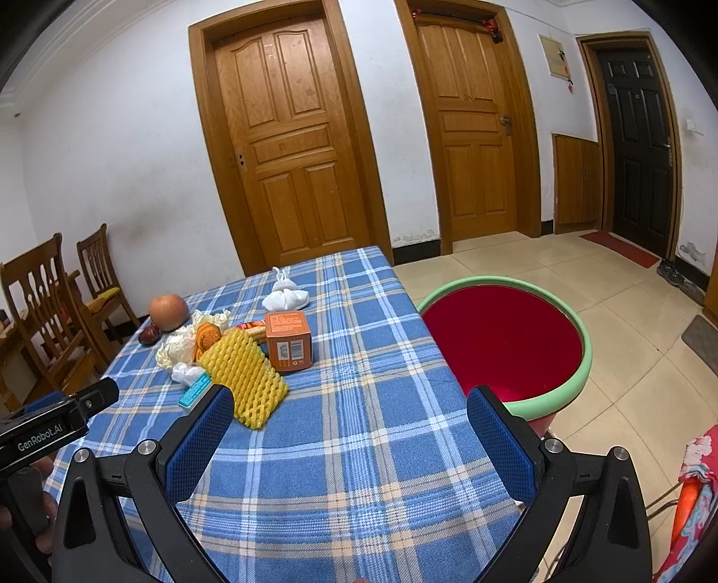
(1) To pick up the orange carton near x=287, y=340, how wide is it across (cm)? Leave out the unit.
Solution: 4.3
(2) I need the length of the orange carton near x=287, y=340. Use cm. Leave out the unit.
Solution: 6.4
